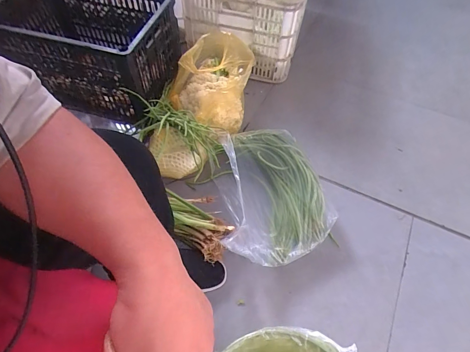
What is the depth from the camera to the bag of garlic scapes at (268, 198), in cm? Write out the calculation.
Edges: (275, 129), (275, 266)
Physical span across the line of sight ~ 37.8 cm
Apparent span = 266 - 129 = 137 px
Focal length ~ 300 px
Depth = focal length * physical span / apparent span = 300 * 37.8 / 137 = 82.8 cm
